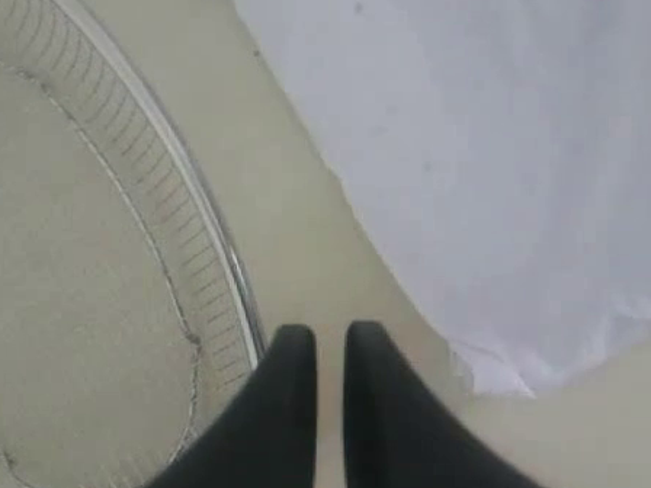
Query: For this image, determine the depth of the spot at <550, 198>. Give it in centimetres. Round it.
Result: 28 centimetres
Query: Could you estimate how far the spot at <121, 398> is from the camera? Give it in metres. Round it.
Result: 0.32 metres
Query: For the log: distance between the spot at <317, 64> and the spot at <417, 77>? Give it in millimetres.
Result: 42 millimetres
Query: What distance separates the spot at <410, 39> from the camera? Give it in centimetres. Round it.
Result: 29 centimetres
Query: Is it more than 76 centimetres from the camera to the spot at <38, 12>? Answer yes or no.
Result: no
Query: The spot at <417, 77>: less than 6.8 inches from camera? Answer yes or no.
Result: no
